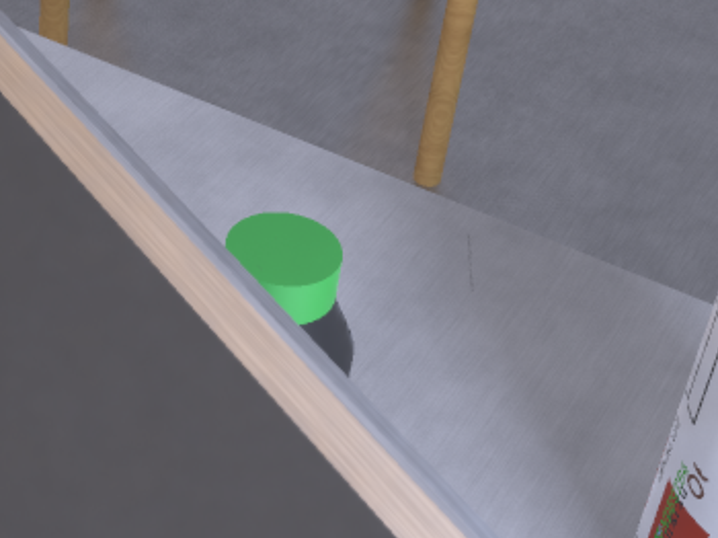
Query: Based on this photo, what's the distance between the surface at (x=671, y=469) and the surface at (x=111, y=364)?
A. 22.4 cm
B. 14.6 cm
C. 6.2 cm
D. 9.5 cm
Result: A. 22.4 cm
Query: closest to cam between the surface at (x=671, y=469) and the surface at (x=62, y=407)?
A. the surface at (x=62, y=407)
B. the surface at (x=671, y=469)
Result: A. the surface at (x=62, y=407)
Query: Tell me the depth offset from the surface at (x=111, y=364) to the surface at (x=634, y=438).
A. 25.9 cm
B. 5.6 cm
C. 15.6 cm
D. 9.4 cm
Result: A. 25.9 cm
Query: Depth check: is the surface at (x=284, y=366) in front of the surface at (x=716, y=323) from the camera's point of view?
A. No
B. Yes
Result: B. Yes
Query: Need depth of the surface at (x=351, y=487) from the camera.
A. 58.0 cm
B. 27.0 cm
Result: B. 27.0 cm
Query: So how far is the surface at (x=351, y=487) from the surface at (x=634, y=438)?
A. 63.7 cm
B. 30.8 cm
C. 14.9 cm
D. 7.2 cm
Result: B. 30.8 cm
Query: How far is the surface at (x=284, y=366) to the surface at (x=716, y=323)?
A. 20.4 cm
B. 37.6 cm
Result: A. 20.4 cm
